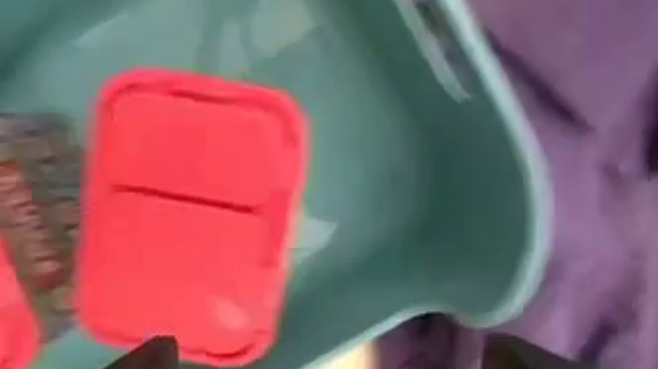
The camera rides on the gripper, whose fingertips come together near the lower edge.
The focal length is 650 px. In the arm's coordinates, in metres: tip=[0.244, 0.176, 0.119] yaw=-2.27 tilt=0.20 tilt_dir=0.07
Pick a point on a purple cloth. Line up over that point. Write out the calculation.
Purple cloth: at (627, 78)
Spot straight below the gripper: (345, 235)
Error right in the image ≈ 0.068 m
Error up in the image ≈ 0.051 m
Image right, in the arm's axes = (cos(yaw), sin(yaw)) = (cos(-2.27), sin(-2.27)) = (-0.644, -0.765)
Image up, in the arm's axes = (-sin(yaw), cos(yaw)) = (0.765, -0.644)
Move = error right × image right + error up × image up = 0.068 × (-0.644, -0.765) + 0.051 × (0.765, -0.644) = (-0.005, -0.085) m
Target = tip + move = (0.244, 0.176) + (-0.005, -0.085) = (0.239, 0.091) m
Length of the move = √((-0.005)² + (-0.085)²) = 0.085 m
Lined up already (within 0.02 m)? 0.085 ≥ 0.02, so no
